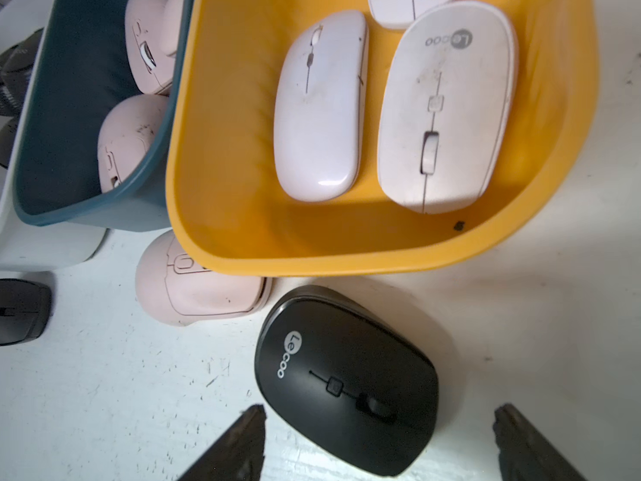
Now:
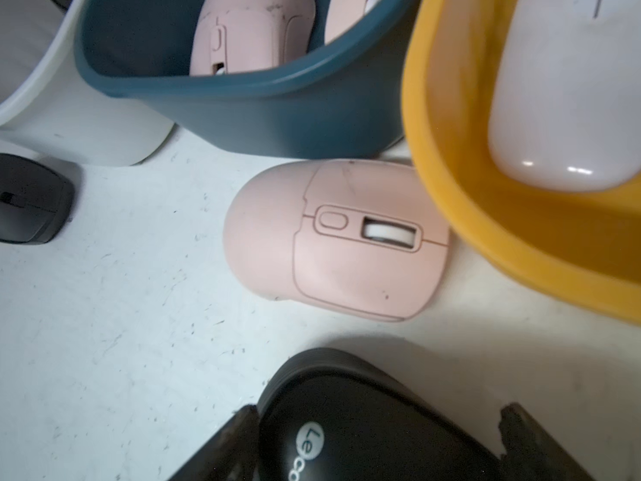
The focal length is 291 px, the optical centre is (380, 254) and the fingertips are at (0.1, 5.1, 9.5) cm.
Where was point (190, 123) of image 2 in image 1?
[106, 223]
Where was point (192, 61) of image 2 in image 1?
[100, 180]
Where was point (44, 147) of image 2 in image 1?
[19, 267]
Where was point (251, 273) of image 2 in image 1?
[155, 312]
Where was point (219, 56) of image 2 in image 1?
[113, 172]
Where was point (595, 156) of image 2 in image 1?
[328, 173]
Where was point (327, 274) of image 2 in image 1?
[190, 298]
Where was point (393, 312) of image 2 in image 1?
[237, 309]
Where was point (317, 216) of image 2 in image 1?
[175, 263]
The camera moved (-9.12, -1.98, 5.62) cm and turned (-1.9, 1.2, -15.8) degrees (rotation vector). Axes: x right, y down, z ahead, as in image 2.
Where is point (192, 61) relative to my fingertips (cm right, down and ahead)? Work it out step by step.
In image 1: (100, 180)
Lens distortion: small
With the camera's turn undone = (100, 180) rotated by (1.9, -1.2, 15.8) degrees = (118, 91)
Shift in x = 118 - 192 = -74 px
Pixels from centre = 118 - 380 = -262 px
Depth = (focal length · move right - pixels from centre · move ahead) / shift = (291 · (-9.12) - (-262) · 5.62) / (-74) = (-2653.92 - (-1472.44)) / (-74) = -1181.48 / (-74) = 16.0 cm
Right of the camera ≈ -10.4 cm
Down from the camera ≈ -10.0 cm
Offset = (right, down, depth) - fingertips = (-10.4, -10.0, 16.0) - (0.1, 5.1, 9.5) = (-10.5, -15.1, 6.5) cm
Would the fingertips close on that exact spot? no
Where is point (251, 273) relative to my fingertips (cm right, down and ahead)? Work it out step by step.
In image 1: (155, 312)
Lens distortion: small
With the camera's turn undone = (155, 312) rotated by (1.9, -1.2, 15.8) degrees = (140, 238)
Shift in x = 140 - 251 = -111 px
Pixels from centre = 140 - 380 = -240 px
Depth = (focal length · move right - pixels from centre · move ahead) / shift = (291 · (-9.12) - (-240) · 5.62) / (-111) = (-2653.92 - (-1348.8)) / (-111) = -1305.12 / (-111) = 11.8 cm
Right of the camera = (x - centre x) · depth / focal length = (251 - 380) · 11.8 / 291 = -5.2 cm
Down from the camera = (y - centre y) · depth / focal length = (273 - 254) · 11.8 / 291 = 0.8 cm
Offset = (right, down, depth) - fingertips = (-5.2, 0.8, 11.8) - (0.1, 5.1, 9.5) = (-5.3, -4.3, 2.3) cm
Would the fingertips close on that exact spot? no
